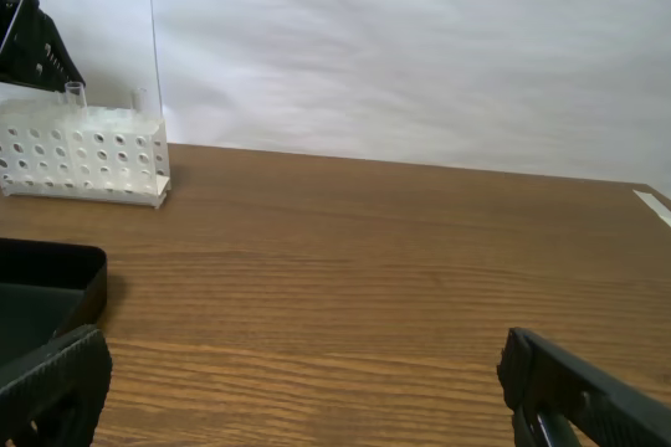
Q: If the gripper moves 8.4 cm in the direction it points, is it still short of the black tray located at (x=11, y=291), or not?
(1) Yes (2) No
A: 1
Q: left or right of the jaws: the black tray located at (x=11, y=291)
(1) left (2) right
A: 1
